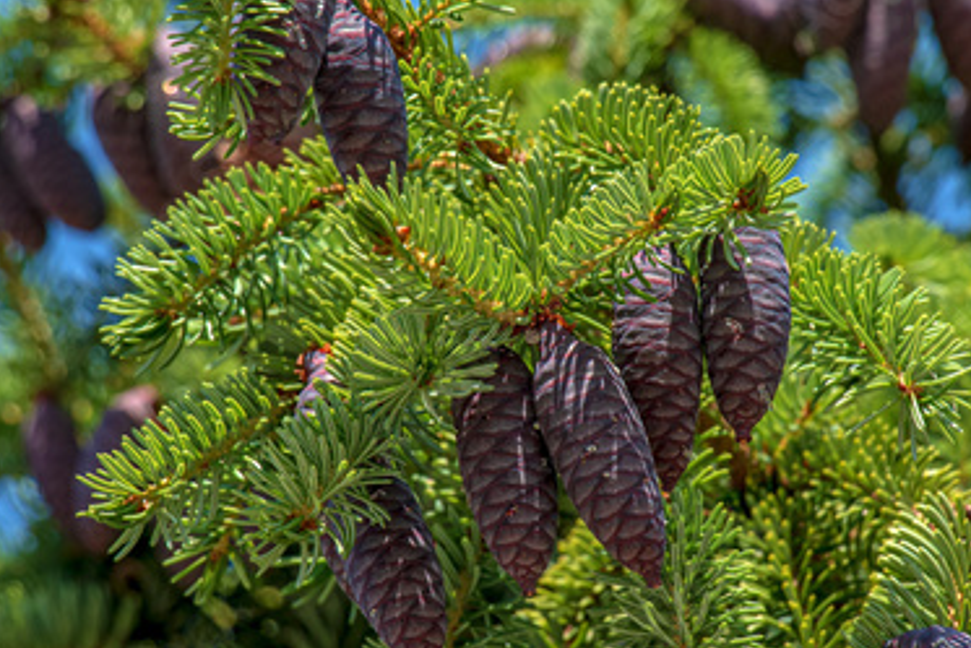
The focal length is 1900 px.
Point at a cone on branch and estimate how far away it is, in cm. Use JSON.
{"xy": [600, 448], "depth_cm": 29.8}
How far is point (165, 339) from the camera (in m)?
0.334
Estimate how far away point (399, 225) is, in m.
0.297
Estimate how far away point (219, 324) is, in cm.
34.2
